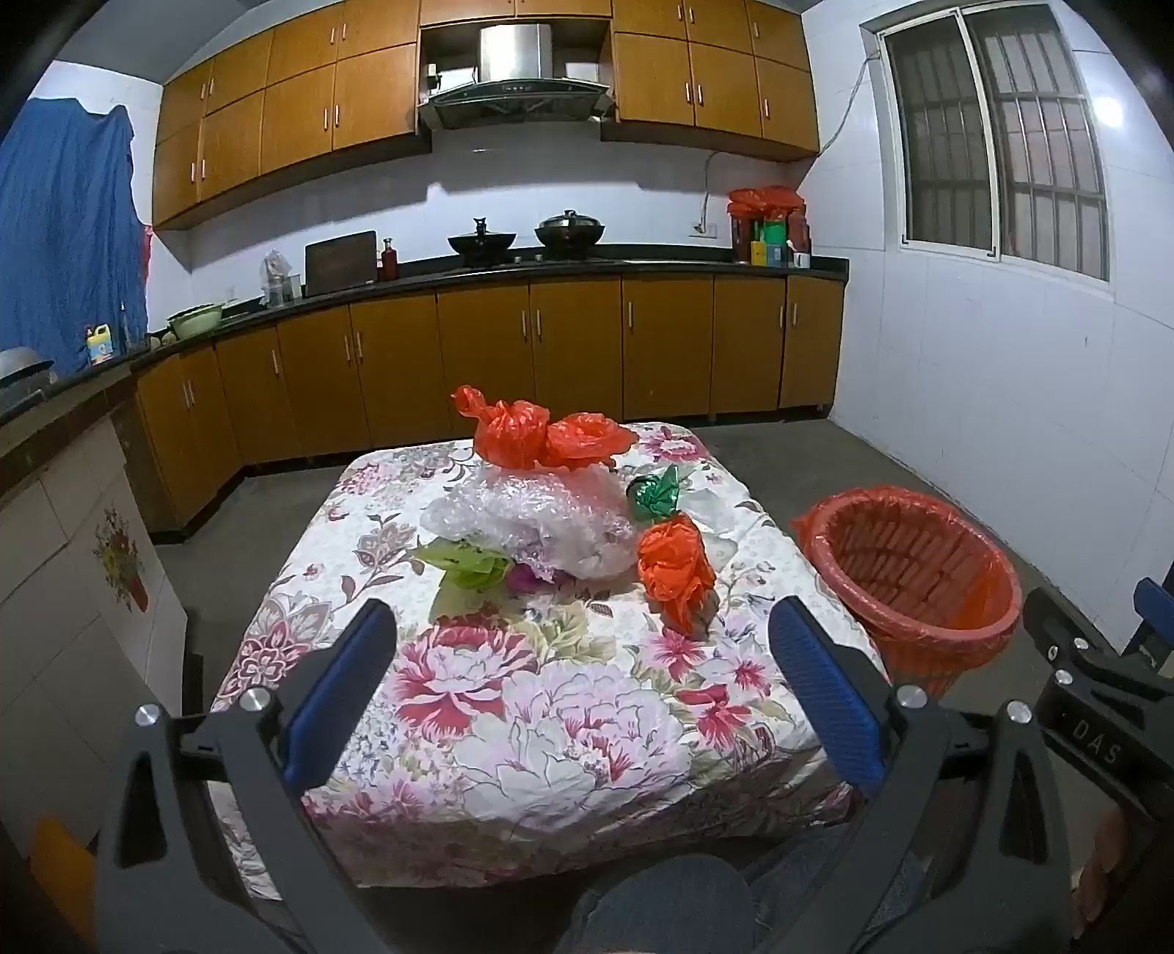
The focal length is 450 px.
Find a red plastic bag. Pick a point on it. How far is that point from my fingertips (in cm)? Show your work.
Where the fingertips would meet: at (583, 596), depth ≈ 13.1 cm
Red plastic bag: at (511, 432), depth ≈ 39.2 cm
Ahead = object depth − fingertip depth = 39.2 − 13.1 = 26.1 cm
Right of the fingertips ≈ -6.4 cm
Down from the fingertips ≈ -7.6 cm
Total distance = √(ahead² + right² + down²) = √(26.1² + (-6.4)² + (-7.6)²) = 27.9 cm
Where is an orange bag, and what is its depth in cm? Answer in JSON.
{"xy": [679, 577], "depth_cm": 33.3}
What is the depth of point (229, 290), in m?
1.845
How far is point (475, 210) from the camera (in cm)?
197.5
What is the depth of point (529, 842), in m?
0.226
